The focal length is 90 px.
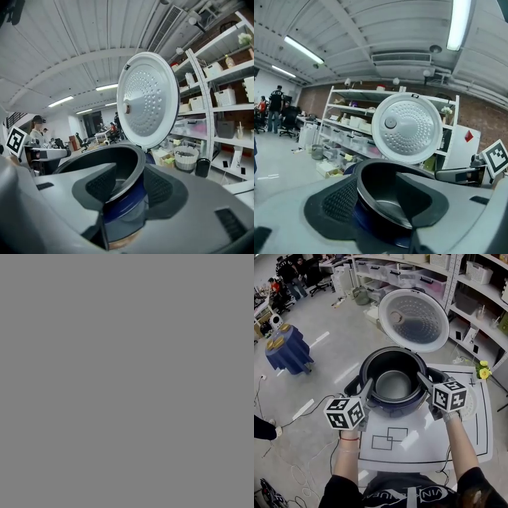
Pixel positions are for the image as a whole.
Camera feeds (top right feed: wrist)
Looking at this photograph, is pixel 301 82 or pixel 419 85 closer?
pixel 419 85

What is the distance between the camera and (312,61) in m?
2.15

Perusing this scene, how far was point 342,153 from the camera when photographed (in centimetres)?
162.1

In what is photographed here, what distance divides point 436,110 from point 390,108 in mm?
173

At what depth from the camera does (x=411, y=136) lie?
0.32 metres

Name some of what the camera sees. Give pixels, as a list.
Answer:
- pot [390,186]

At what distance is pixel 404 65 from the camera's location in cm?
163.4

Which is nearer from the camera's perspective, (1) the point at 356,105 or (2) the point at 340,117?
(1) the point at 356,105

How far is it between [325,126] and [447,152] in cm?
263.9

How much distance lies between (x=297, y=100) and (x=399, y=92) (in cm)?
598.3

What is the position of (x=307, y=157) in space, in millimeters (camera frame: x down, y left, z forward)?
(708, 1733, 1645)

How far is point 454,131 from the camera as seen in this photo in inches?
45.46

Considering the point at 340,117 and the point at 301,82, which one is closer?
the point at 340,117

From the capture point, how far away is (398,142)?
12.33 inches

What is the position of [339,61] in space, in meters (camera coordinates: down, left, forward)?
(-2.011, 1.255, 2.218)

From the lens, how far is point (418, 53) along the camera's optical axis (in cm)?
130.9

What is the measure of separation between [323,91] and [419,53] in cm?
370.4

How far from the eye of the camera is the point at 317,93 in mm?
3406
